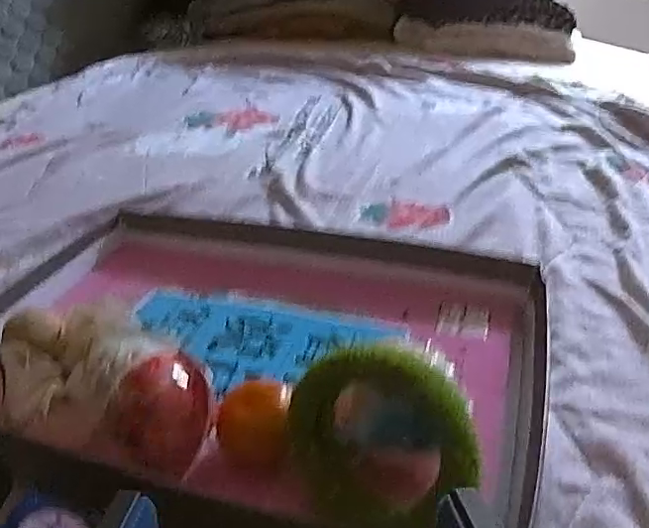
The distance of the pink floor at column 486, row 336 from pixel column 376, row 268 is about 9.1 cm.
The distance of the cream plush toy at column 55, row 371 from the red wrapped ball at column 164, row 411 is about 7.3 cm.
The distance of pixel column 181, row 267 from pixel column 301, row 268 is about 8.3 cm.
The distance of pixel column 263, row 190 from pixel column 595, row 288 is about 28.6 cm.
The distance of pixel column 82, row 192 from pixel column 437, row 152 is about 34.5 cm.
